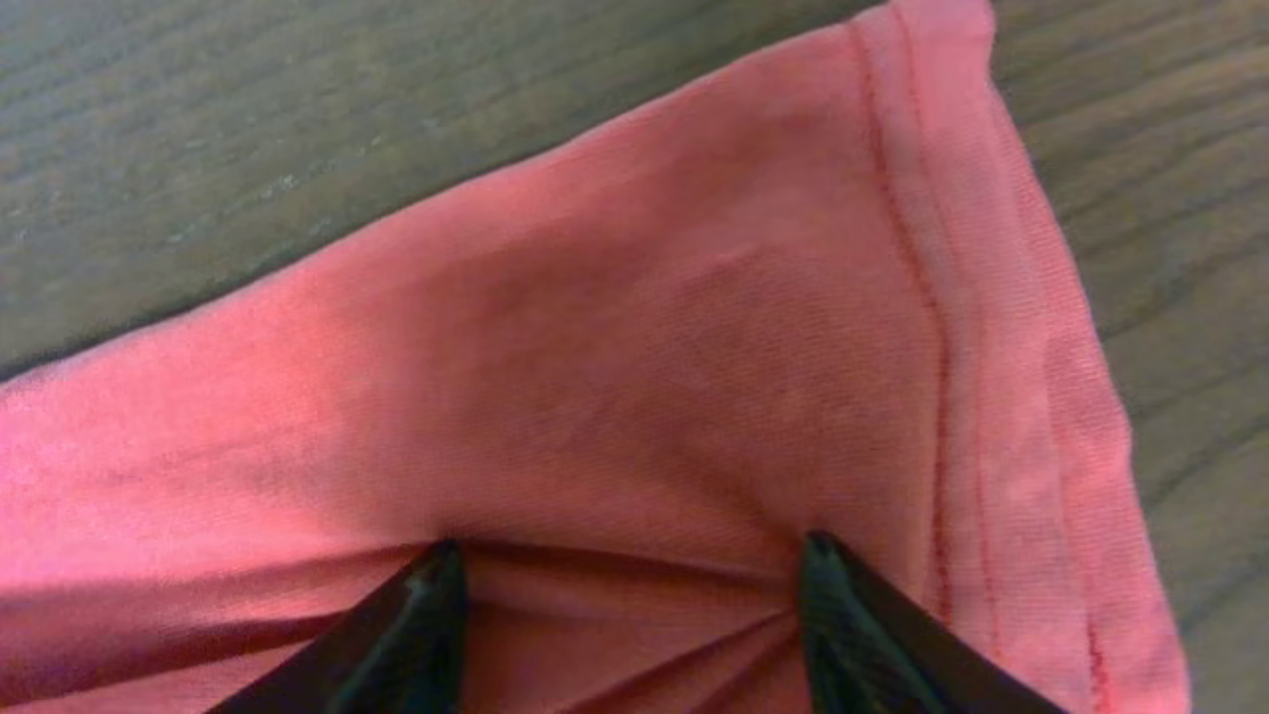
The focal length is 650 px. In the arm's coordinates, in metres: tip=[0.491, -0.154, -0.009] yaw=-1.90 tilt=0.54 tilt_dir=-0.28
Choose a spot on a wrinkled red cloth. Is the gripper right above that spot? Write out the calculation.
Wrinkled red cloth: at (716, 338)
Spot straight below the gripper: (627, 586)
Offset right in the picture ≈ 0.014 m
Offset up in the picture ≈ 0.037 m
Picture right, in the arm's axes = (cos(yaw), sin(yaw)) = (cos(-1.90), sin(-1.90)) = (-0.323, -0.946)
Picture up, in the arm's axes = (-sin(yaw), cos(yaw)) = (0.946, -0.323)
Move = offset right × picture right + offset up × picture up = 0.014 × (-0.323, -0.946) + 0.037 × (0.946, -0.323) = (0.030, -0.025) m
Goal = tip + move = (0.491, -0.154) + (0.030, -0.025) = (0.521, -0.179) m
Length of the move = √(0.030² + (-0.025)²) = 0.039 m
Lined up (within 0.02 m)? 0.039 ≥ 0.02, so no
